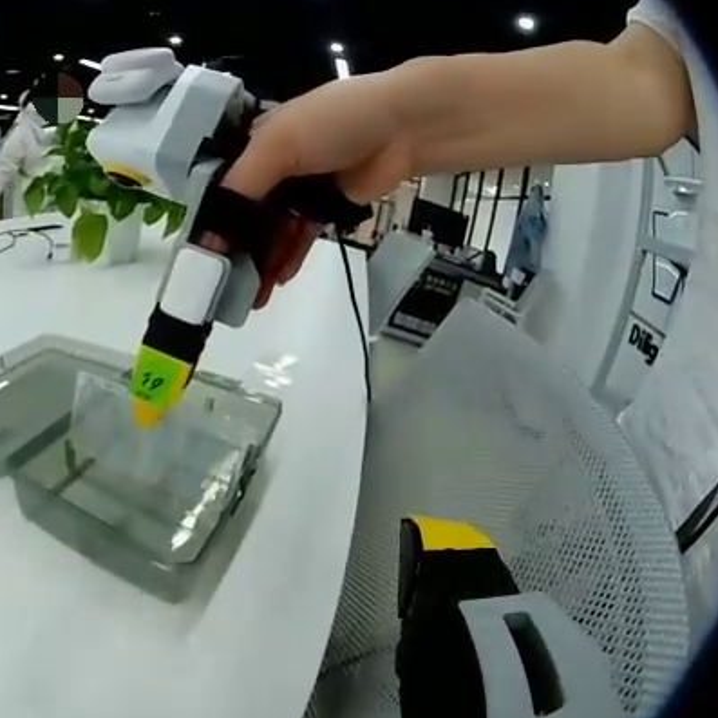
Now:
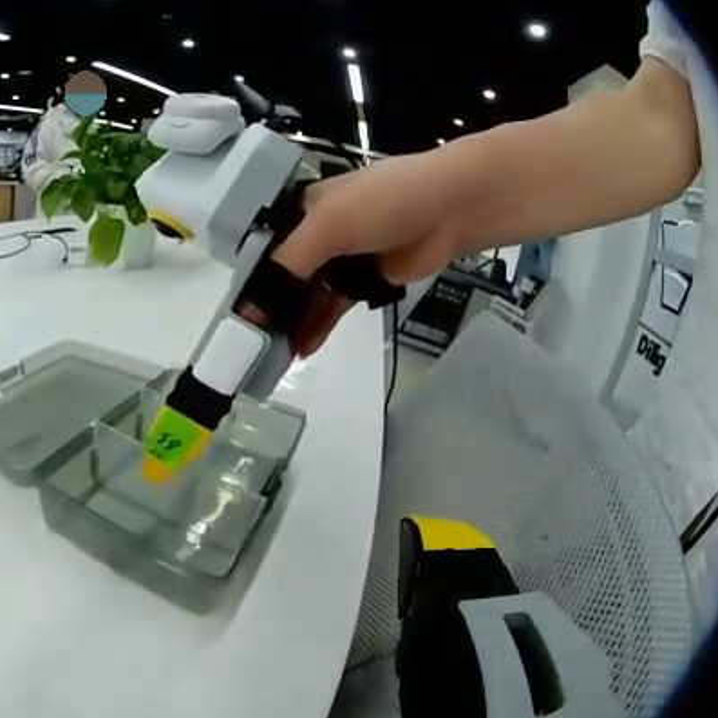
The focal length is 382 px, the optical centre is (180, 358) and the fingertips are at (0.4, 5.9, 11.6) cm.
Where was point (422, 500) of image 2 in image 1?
[409, 492]
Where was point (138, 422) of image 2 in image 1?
[114, 410]
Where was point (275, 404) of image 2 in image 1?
[253, 395]
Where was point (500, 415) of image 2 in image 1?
[489, 404]
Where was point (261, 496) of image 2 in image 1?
[235, 483]
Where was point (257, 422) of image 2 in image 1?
[235, 412]
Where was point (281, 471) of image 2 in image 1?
[255, 458]
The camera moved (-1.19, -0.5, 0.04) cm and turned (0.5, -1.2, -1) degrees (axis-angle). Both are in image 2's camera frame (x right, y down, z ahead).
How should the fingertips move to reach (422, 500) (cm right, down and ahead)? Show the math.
Same point in image 1: (409, 492)
Lens distortion: too large to triangulate
Depth by eye: about 22.9 cm
Right of the camera: about 18.0 cm
Down from the camera: about 10.6 cm
From the fingertips = (right, down, depth) - fingertips = (18.0, 10.6, 22.9) - (0.4, 5.9, 11.6) = (17.6, 4.7, 11.3) cm
Between the fingers? no
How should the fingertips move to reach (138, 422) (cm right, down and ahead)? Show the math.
Same point in image 1: (114, 410)
Lens distortion: small
Corrected for the turn = (114, 410) rotated by (-0.5, 1.2, 1) degrees = (121, 412)
Shift in x = 121 - 138 = -17 px
Pixels from centre = 121 - 180 = -59 px
Depth = (focal length * move right - pixels from centre * move ahead) / shift = (382 * (-1.19) - (-59) * 0.04) / (-17) = (-454.58 - (-2.36)) / (-17) = -452.22 / (-17) = 26.6 cm
Right of the camera = (x - centre x) * depth / focal length = (138 - 180) * 26.6 / 382 = -2.9 cm
Down from the camera = (y - centre y) * depth / focal length = (422 - 358) * 26.6 / 382 = 4.5 cm
From the fingertips = (right, down, depth) - fingertips = (-2.9, 4.5, 26.6) - (0.4, 5.9, 11.6) = (-3.3, -1.4, 15.0) cm
Between the fingers? no
